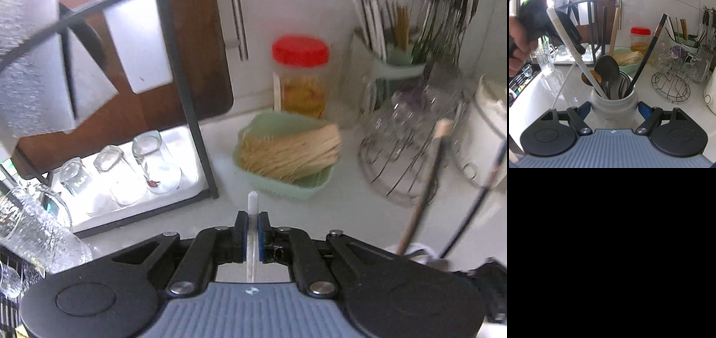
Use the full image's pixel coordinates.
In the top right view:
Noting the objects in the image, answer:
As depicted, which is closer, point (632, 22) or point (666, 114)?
point (666, 114)

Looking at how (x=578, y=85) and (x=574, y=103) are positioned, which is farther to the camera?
(x=578, y=85)

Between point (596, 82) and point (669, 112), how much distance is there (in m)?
0.085

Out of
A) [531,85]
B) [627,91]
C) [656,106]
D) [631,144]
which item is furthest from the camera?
[531,85]

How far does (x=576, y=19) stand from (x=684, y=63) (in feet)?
1.557

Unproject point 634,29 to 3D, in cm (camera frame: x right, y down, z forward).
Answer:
(9.2, -21.9, 37.3)

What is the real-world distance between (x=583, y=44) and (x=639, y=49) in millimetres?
275

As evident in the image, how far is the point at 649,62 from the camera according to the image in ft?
1.472

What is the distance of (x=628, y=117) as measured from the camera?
4.76 inches

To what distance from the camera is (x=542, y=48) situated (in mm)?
338

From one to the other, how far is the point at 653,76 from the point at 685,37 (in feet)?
0.839

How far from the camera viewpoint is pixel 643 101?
28.2 cm

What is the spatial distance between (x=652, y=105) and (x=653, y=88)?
0.075 m

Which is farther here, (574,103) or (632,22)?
(632,22)

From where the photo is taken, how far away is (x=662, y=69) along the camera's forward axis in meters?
0.331

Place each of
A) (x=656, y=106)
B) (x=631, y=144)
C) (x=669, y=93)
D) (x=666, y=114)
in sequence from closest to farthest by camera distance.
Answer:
(x=631, y=144) < (x=666, y=114) < (x=656, y=106) < (x=669, y=93)

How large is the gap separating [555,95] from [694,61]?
52.8cm

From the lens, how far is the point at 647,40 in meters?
0.384

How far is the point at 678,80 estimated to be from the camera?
1.127ft

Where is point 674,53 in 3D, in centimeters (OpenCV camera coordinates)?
(20.5, -8.9, 26.9)

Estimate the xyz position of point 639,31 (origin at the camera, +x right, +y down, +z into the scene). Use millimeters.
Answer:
(110, -208, 364)

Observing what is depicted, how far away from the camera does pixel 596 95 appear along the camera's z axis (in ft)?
0.376

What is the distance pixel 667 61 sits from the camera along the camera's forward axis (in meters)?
0.296
